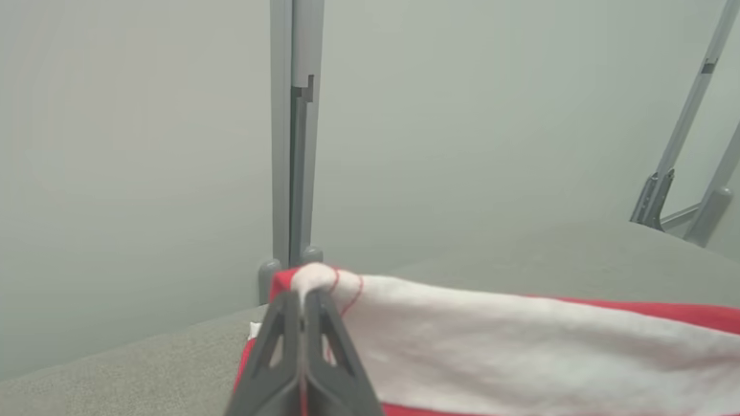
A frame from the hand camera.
depth to the spot at pixel 513,45 (inches)	32.2
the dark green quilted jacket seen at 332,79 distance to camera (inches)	dark green quilted jacket not found
pixel of the grey post	292,87
